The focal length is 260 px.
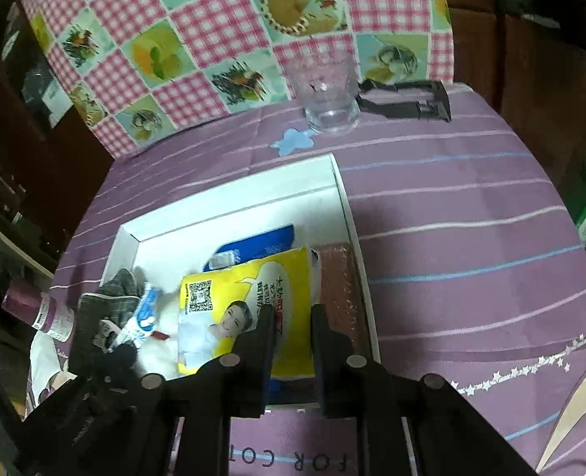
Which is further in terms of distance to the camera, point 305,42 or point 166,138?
point 166,138

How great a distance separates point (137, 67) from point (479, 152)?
1.765 feet

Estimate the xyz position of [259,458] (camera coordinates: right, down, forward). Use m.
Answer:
(-0.023, 0.151, 0.126)

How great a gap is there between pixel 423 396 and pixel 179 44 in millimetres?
481

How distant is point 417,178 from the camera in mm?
223

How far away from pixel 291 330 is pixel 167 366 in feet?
0.344

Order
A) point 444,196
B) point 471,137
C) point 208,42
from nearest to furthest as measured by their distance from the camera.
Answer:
point 444,196
point 471,137
point 208,42

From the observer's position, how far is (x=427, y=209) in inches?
7.89

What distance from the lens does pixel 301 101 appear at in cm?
28.5

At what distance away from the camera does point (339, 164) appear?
0.873 feet

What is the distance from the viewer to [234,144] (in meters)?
0.367

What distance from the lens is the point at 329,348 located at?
88mm

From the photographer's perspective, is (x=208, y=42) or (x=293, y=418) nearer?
(x=293, y=418)

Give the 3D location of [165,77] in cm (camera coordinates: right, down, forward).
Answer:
(-22.7, -29.1, 34.9)

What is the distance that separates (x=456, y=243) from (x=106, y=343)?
0.301m

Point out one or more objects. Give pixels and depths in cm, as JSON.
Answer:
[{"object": "purple cloth", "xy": [460, 232], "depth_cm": 17.8}, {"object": "yellow tissue pack", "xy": [248, 307], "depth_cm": 13.6}]

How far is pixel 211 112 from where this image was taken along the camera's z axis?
43.6 cm

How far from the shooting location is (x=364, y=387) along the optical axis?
6.5 centimetres
